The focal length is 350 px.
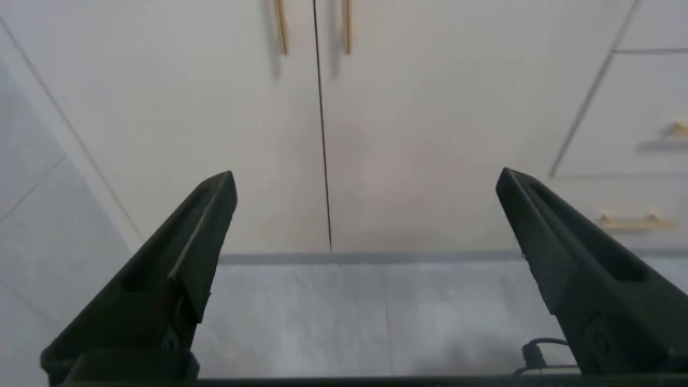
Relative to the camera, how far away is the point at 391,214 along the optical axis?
73.5cm

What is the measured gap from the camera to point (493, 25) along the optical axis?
18.45 inches

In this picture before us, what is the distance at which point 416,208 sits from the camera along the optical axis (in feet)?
2.36

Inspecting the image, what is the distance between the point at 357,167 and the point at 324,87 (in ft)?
0.55

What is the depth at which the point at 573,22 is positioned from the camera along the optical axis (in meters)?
0.47

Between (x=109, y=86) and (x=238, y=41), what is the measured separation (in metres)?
0.21

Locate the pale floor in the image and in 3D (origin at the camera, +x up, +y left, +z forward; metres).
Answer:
(355, 312), at (-0.282, -0.025, 0.844)

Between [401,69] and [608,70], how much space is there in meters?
0.32

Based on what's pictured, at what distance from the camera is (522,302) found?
2.776 ft

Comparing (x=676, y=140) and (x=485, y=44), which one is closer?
(x=485, y=44)

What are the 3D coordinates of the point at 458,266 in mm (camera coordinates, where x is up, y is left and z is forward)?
(-186, -301, 924)

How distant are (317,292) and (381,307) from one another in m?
0.16

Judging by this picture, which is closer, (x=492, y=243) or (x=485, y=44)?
(x=485, y=44)

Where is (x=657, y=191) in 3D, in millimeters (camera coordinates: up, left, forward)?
(7, -645, 713)

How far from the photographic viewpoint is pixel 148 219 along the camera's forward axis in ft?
2.35

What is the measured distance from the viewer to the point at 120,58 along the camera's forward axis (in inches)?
18.99

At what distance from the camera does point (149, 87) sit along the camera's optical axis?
0.51 meters

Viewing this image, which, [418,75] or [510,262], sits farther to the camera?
[510,262]

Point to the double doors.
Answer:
[452, 118]
